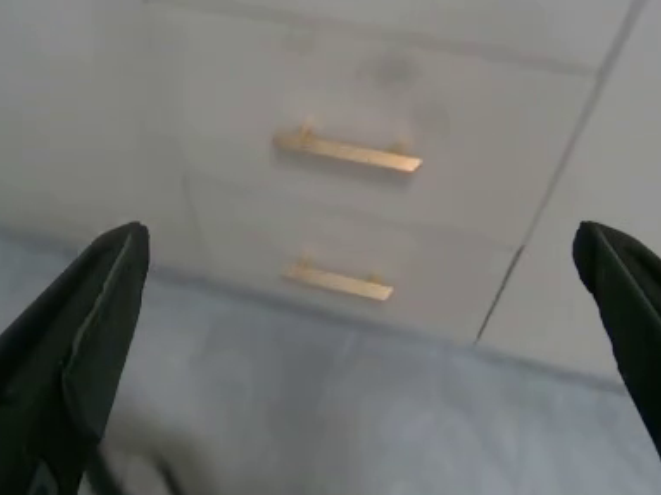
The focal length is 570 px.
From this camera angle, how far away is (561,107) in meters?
0.48

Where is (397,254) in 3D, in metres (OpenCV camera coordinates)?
(0.082, 0.009, 0.695)

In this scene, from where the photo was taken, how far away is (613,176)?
52.7 centimetres

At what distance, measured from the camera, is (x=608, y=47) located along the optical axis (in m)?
0.44

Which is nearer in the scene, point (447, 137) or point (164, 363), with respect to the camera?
point (447, 137)

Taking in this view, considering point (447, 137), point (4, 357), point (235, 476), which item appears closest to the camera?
point (4, 357)

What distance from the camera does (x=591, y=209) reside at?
56.4 centimetres

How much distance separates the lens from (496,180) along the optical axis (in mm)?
562

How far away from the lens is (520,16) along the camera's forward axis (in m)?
0.43

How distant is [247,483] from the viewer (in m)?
0.73

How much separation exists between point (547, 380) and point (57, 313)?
2.722ft

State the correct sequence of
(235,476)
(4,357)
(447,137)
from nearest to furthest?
(4,357) < (447,137) < (235,476)

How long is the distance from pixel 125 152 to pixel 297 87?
26.7cm

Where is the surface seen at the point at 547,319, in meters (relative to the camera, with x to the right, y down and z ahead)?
(0.276, 0.093, 0.719)

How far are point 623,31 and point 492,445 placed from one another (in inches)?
21.64

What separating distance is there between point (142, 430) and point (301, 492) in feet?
0.77

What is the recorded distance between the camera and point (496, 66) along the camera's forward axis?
47.0cm

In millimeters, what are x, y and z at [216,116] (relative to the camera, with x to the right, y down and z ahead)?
(-121, -138, 595)

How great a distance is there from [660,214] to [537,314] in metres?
0.22

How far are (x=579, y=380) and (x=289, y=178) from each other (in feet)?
1.71

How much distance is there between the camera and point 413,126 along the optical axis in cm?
53.8

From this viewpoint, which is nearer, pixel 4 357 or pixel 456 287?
pixel 4 357
